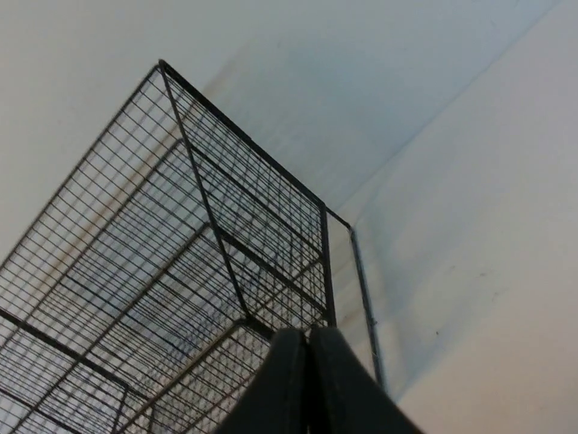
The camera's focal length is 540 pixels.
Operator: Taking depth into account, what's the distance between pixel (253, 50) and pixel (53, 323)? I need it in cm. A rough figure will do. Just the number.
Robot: 45
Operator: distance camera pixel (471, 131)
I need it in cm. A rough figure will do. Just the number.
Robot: 50
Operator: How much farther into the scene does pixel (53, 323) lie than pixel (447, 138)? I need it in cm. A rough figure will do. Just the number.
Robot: 19
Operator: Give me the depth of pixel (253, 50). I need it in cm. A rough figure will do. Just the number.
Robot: 54
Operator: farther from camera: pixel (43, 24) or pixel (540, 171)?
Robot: pixel (43, 24)
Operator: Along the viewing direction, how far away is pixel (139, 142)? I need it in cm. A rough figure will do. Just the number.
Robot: 58
